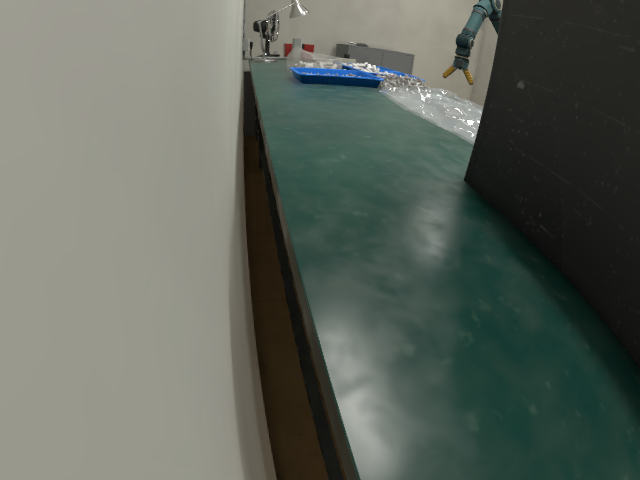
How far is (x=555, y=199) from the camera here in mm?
231

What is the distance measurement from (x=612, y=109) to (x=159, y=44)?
29.6 centimetres

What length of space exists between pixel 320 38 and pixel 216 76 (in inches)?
135.63

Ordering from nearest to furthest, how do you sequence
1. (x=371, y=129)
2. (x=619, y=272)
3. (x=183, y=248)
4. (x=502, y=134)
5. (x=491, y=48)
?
(x=183, y=248) → (x=619, y=272) → (x=502, y=134) → (x=371, y=129) → (x=491, y=48)

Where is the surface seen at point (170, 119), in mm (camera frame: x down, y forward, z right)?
(-29, 64, -36)

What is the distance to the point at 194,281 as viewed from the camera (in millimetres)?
88

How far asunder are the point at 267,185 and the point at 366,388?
1.471 meters

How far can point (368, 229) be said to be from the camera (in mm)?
260

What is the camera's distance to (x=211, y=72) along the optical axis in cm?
14.4

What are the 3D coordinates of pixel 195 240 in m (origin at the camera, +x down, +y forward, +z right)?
(0.000, 0.096, -0.041)

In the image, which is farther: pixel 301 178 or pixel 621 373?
pixel 301 178

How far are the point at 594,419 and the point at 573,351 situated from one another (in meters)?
0.056

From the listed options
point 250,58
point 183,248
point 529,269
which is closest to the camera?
point 183,248

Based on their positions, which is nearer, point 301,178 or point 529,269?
point 529,269

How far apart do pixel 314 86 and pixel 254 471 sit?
38.33 inches

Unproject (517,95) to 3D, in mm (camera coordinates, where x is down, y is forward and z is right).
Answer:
(-153, 254, 209)

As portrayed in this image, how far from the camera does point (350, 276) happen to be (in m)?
0.212

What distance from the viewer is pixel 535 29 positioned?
0.668ft

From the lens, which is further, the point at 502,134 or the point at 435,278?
the point at 502,134

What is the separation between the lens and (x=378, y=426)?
0.416 ft

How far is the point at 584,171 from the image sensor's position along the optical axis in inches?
7.64

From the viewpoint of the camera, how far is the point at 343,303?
191 millimetres

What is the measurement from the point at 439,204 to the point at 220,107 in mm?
233
